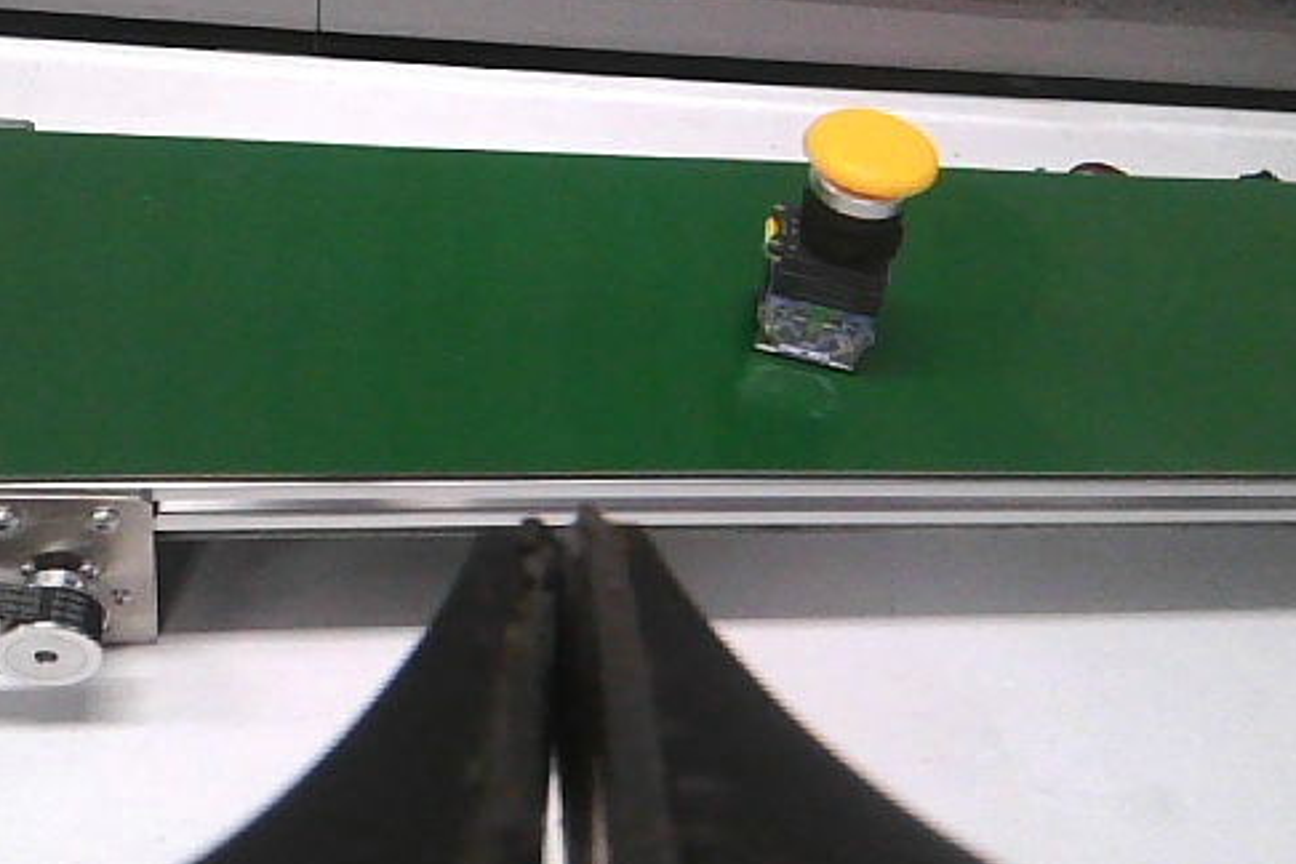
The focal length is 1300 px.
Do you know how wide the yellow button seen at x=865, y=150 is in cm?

3.7

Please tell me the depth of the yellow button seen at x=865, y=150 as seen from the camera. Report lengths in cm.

37.5

